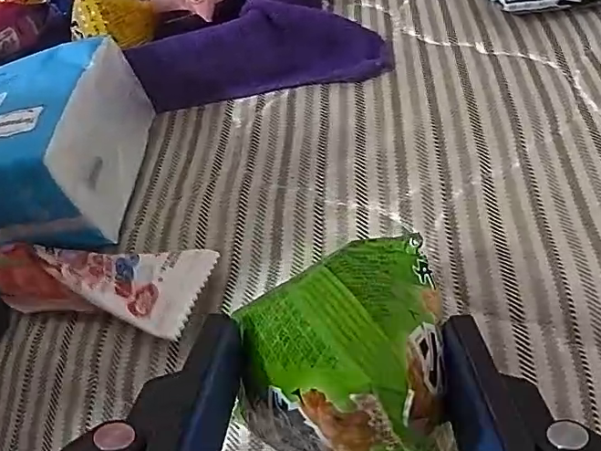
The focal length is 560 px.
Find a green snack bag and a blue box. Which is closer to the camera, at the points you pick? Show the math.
Green snack bag: at (345, 358), depth: about 9.8 cm
Blue box: at (30, 152), depth: about 18.2 cm
Comparison: 9.8 < 18.2
Closer to the camera: green snack bag
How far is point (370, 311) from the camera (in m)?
0.108
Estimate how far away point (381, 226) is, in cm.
20.0
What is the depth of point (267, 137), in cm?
24.8
